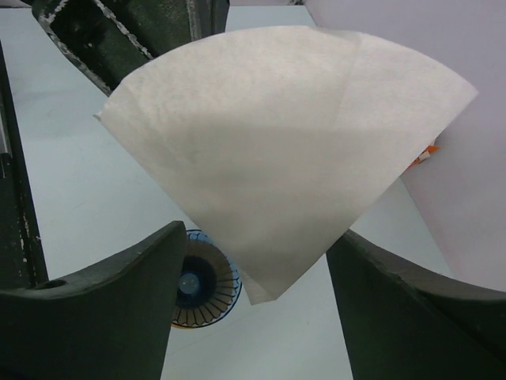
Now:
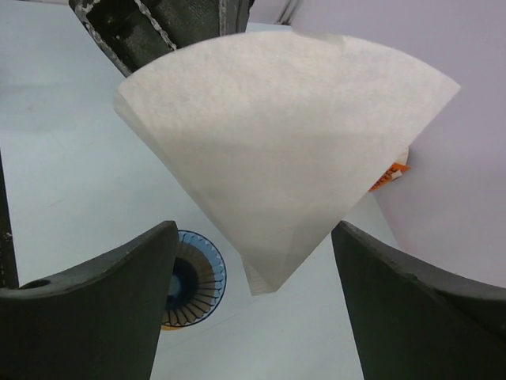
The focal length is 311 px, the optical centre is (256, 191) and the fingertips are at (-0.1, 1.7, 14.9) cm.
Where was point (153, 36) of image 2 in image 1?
[124, 41]
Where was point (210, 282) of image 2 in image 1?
[228, 280]
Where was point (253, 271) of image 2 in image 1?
[251, 281]
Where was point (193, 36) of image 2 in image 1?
[166, 36]
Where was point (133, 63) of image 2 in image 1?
[107, 71]
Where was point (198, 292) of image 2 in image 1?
[216, 291]
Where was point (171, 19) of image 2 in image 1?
[142, 20]
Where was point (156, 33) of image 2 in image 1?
[125, 37]
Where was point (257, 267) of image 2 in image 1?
[255, 276]
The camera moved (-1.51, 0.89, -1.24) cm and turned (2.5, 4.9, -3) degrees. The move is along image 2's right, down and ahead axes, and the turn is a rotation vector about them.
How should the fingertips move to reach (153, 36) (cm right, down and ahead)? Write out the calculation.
Same point in image 1: (124, 41)
Lens distortion: small
Corrected for the turn = (124, 41) rotated by (-2.5, -4.9, 3) degrees = (103, 44)
Shift in x = 103 − 153 = -50 px
Pixels from centre = 103 − 256 = -153 px
Depth = (focal length × move right − pixels from centre × move ahead) / shift = (311 × (-1.51) − (-153) × (-1.24)) / (-50) = (-469.61 − 189.72) / (-50) = -659.33 / (-50) = 13.2 cm
Right of the camera = (x − centre x) × depth / focal length = (153 − 256) × 13.2 / 311 = -4.4 cm
Down from the camera = (y − centre y) × depth / focal length = (36 − 191) × 13.2 / 311 = -6.6 cm
From the fingertips = (right, down, depth) − fingertips = (-4.4, -6.6, 13.2) − (-0.1, 1.7, 14.9) = (-4.3, -8.3, -1.7) cm
Is that point where the fingertips would close? no
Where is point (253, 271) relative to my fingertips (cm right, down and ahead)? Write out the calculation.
Same point in image 1: (251, 281)
Lens distortion: small
Corrected for the turn = (251, 281) rotated by (-2.5, -4.9, 3) degrees = (219, 295)
Shift in x = 219 − 253 = -34 px
Pixels from centre = 219 − 256 = -37 px
Depth = (focal length × move right − pixels from centre × move ahead) / shift = (311 × (-1.51) − (-37) × (-1.24)) / (-34) = (-469.61 − 45.88) / (-34) = -515.49 / (-34) = 15.2 cm
Right of the camera = (x − centre x) × depth / focal length = (253 − 256) × 15.2 / 311 = -0.1 cm
Down from the camera = (y − centre y) × depth / focal length = (271 − 191) × 15.2 / 311 = 3.9 cm
From the fingertips = (right, down, depth) − fingertips = (-0.1, 3.9, 15.2) − (-0.1, 1.7, 14.9) = (0.0, 2.2, 0.3) cm
Is that point where the fingertips would close? maybe
